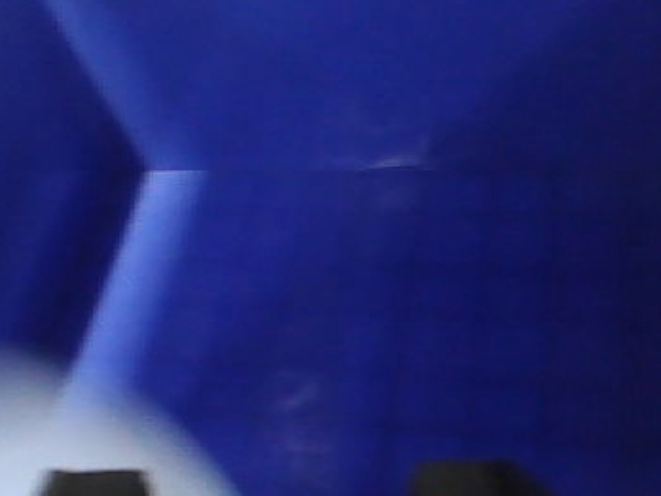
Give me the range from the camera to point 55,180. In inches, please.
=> 19.4 inches
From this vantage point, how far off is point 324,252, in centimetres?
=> 48.3 centimetres
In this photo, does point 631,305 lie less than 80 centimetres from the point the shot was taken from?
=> yes
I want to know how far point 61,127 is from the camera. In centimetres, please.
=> 49.7 centimetres
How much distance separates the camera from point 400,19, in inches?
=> 17.5 inches
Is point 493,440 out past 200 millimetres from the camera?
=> yes
